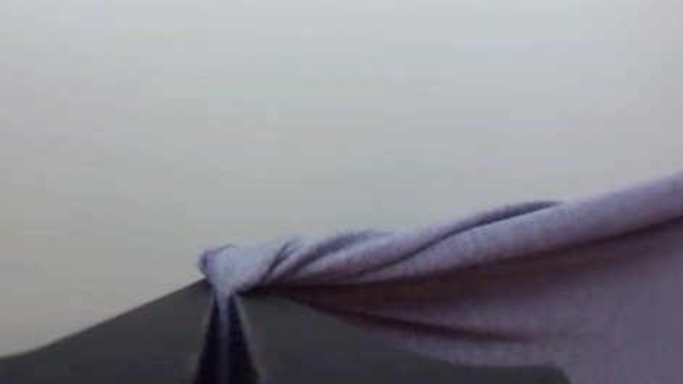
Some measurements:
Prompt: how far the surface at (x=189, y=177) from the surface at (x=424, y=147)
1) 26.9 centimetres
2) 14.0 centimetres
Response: 1

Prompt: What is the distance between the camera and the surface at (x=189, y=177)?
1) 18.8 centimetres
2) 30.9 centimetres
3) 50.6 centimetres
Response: 3

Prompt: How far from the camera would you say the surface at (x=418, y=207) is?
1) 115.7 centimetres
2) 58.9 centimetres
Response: 2

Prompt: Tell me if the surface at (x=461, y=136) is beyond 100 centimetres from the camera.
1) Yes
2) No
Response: 2

